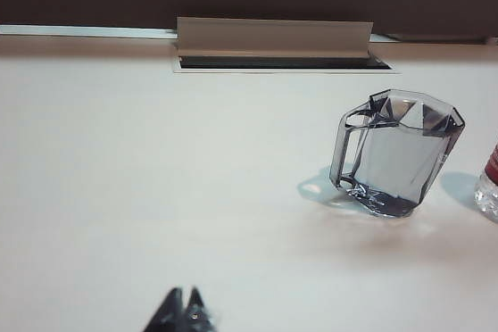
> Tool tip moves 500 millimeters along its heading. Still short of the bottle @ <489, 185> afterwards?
no
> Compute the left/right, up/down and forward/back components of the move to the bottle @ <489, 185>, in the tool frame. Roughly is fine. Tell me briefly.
Move 268 millimeters right, 153 millimeters down and 269 millimeters forward.
